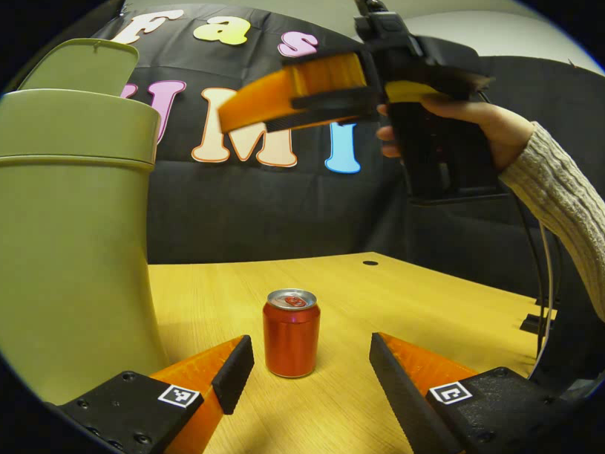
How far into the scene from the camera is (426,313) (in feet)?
1.23

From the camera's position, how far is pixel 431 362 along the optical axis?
8.8cm

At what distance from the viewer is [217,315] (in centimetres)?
35.6

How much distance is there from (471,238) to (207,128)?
969 millimetres

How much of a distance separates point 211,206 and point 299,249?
1.113ft

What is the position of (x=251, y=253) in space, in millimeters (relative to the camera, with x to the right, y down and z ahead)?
(-164, 96, 740)

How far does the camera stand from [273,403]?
167mm

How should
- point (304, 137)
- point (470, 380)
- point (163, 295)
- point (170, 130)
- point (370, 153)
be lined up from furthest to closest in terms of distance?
point (370, 153)
point (304, 137)
point (170, 130)
point (163, 295)
point (470, 380)

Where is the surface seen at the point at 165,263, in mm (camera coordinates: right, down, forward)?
(-413, 120, 622)

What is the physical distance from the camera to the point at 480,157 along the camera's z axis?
12.7cm

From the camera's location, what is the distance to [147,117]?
0.362ft

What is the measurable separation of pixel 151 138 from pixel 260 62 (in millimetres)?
815

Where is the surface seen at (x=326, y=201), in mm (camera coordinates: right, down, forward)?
(87, -103, 839)

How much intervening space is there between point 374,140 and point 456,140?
863mm

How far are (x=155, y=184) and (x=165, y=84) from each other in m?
0.36

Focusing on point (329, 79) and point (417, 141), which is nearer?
point (329, 79)

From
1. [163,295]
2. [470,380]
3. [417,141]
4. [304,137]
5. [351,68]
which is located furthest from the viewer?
[304,137]

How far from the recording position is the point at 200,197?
25.04 inches

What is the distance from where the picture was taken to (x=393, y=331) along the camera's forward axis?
1.048 ft

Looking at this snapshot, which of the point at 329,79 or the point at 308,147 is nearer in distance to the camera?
the point at 329,79

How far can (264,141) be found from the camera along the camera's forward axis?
70.0 centimetres

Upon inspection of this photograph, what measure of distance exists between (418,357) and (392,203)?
864 mm
